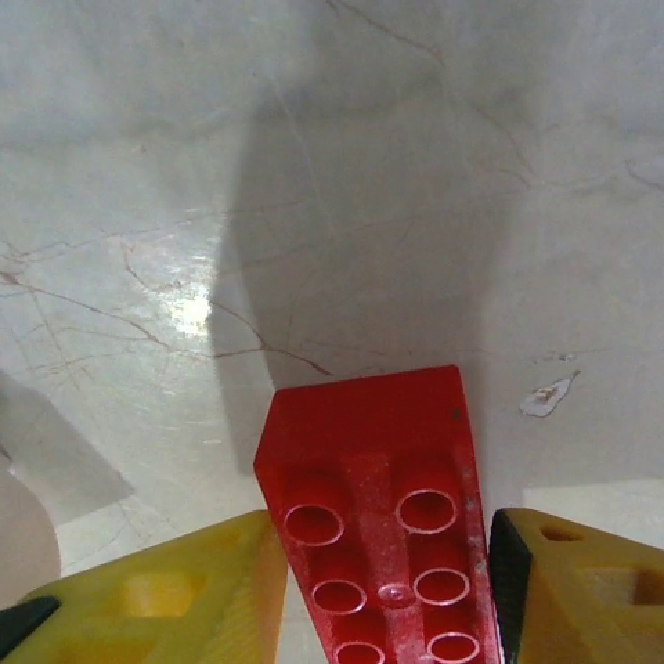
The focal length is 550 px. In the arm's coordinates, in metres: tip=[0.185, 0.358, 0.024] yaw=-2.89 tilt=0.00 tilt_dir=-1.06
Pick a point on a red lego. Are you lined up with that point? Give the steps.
Red lego: at (367, 469)
Where the gripper would land: (389, 538)
Gap right in the image ~ -0.004 m
Gap up in the image ~ 0.022 m
Image right, in the arm's axes = (cos(yaw), sin(yaw)) = (cos(-2.89), sin(-2.89)) = (-0.969, -0.249)
Image up, in the arm's axes = (-sin(yaw), cos(yaw)) = (0.249, -0.969)
Move = gap right * image right + gap up * image up = -0.004 * (-0.969, -0.249) + 0.022 * (0.249, -0.969) = (0.009, -0.020) m
Goal = tip + move = (0.185, 0.358) + (0.009, -0.020) = (0.194, 0.338) m
Length of the move = sqrt(0.009**2 + (-0.020)**2) = 0.022 m
Lined up (within 0.02 m)? 0.022 >= 0.02, so no
